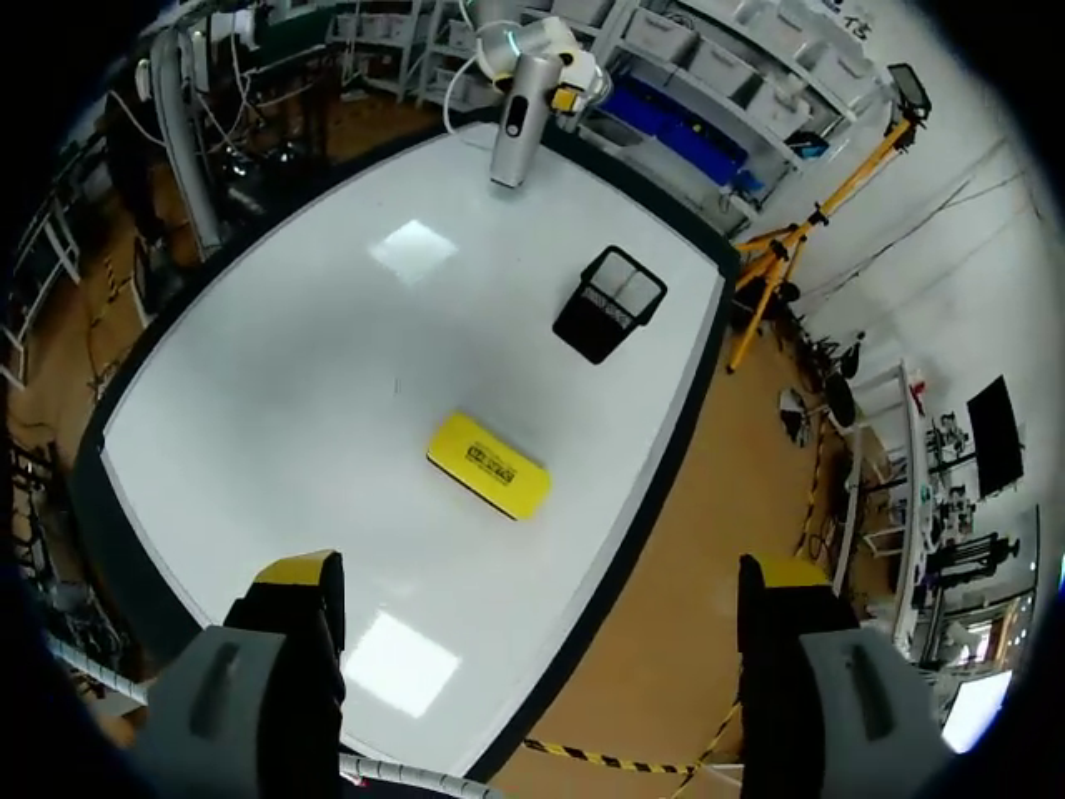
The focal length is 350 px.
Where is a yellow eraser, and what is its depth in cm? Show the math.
Position in the image: (486, 465)
Edge pixels: (438, 432), (541, 503)
Apparent size = sqrt((541 - 438)^2 + (503 - 432)^2) = 125 px
True size ≈ 10.9 cm
Depth = focal length * true size / apparent size = 350 * 10.9 / 125 = 30.5 cm
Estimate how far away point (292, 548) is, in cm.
24.0
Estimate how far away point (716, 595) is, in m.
1.19
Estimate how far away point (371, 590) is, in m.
0.25
